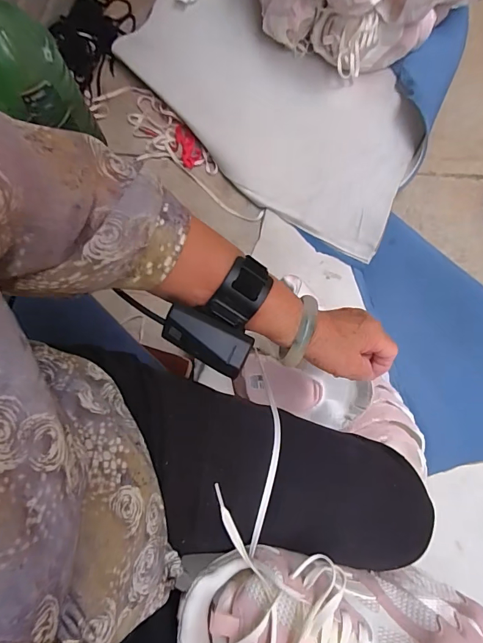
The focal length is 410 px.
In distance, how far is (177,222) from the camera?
0.310 metres

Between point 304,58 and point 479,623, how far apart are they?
45.12 inches

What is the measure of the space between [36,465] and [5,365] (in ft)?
0.172

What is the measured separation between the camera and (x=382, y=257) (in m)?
0.818

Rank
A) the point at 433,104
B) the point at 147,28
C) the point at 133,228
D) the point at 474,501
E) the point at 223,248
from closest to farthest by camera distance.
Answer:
the point at 133,228, the point at 223,248, the point at 474,501, the point at 433,104, the point at 147,28

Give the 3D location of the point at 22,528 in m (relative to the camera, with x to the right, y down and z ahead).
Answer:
(-0.100, 0.097, 0.190)

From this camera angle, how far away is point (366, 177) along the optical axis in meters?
0.893

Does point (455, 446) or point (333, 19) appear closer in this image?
point (455, 446)

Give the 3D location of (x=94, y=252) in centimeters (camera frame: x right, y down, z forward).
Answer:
(-9.2, -4.2, 27.7)

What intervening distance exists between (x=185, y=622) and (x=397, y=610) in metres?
0.178

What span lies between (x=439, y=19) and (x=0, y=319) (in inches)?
44.75

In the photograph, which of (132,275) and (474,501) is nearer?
(132,275)

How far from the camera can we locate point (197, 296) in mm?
334

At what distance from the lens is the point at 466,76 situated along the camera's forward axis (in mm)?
953

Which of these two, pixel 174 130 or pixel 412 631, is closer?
pixel 412 631

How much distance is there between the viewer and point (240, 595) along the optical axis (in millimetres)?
324

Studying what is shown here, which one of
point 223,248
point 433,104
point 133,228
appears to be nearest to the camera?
point 133,228

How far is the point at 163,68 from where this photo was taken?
1.078 meters

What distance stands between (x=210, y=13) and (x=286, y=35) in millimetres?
262

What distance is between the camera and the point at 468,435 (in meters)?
0.691

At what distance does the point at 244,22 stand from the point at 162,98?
1.018 ft

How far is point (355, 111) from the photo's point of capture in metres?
0.976

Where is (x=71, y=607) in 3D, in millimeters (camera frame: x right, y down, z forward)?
(-105, 179, 247)
